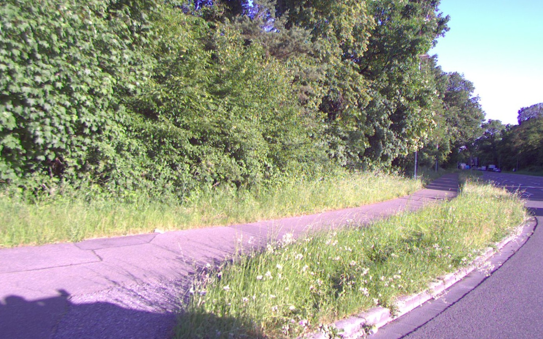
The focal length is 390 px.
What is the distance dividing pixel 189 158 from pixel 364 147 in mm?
10616

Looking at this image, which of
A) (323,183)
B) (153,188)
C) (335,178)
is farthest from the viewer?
(335,178)

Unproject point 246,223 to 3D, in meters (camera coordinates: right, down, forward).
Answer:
(-0.56, 1.17, 8.79)

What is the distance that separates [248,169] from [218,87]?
233 cm

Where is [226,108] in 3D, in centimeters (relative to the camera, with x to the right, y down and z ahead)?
(-128, -165, 1102)

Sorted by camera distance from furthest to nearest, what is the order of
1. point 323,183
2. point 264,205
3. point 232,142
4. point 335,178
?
point 335,178
point 323,183
point 232,142
point 264,205

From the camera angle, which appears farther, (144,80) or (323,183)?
(323,183)

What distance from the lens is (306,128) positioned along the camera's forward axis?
15072 mm

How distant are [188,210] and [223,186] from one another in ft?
6.34

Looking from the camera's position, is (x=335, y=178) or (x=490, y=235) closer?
(x=490, y=235)

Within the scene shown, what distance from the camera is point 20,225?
20.6 ft

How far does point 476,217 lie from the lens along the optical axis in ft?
27.6

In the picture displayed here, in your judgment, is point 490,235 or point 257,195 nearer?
point 490,235

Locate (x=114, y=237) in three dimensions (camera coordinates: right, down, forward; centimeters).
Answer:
(-267, 111, 661)

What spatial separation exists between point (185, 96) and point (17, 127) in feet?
12.6

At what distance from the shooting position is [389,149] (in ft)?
73.4

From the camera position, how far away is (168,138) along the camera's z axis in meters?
9.19

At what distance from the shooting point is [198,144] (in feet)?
33.7

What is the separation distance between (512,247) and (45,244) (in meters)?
8.57

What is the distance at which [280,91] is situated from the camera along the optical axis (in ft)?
45.7

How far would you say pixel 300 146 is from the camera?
13.2m

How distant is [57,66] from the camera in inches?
285

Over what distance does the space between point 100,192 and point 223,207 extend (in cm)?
293
